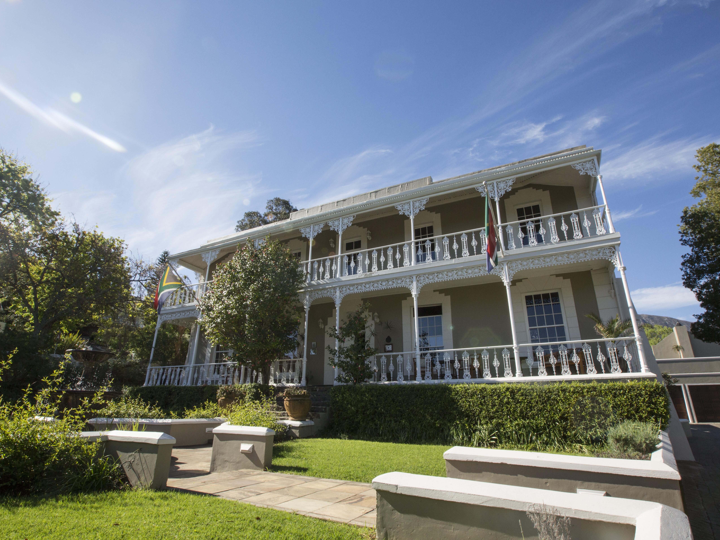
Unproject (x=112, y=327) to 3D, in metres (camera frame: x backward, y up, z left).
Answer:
(-21.30, -3.18, 13.81)

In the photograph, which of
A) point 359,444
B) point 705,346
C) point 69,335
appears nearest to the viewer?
point 359,444

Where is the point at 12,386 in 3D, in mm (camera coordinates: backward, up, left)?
(-12722, -3866, 11551)

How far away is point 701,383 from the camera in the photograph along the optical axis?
19.1 meters

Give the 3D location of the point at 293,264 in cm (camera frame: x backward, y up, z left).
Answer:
(-1184, 16, 206)

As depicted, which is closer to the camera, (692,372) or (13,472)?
(13,472)

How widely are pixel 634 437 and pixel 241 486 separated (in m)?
5.26

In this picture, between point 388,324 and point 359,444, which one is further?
point 388,324

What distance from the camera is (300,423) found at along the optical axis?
8.96 meters

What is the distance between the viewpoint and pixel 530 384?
25.1 feet

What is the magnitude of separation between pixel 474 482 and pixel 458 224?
1080 cm

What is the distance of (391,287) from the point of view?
1128cm

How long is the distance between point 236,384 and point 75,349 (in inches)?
199

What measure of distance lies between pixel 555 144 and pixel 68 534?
1307 centimetres

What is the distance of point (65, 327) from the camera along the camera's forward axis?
18.8 metres

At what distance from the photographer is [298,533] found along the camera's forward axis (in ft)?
9.75

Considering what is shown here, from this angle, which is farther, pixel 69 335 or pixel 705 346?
pixel 705 346

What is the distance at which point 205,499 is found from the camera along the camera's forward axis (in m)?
3.81

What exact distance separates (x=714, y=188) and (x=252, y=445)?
60.5 ft

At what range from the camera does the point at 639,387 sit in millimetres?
6807

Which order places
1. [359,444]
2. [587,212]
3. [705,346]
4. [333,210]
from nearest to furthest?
[359,444] → [587,212] → [333,210] → [705,346]

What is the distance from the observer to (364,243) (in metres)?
13.9

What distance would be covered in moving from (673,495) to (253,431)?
15.9 feet
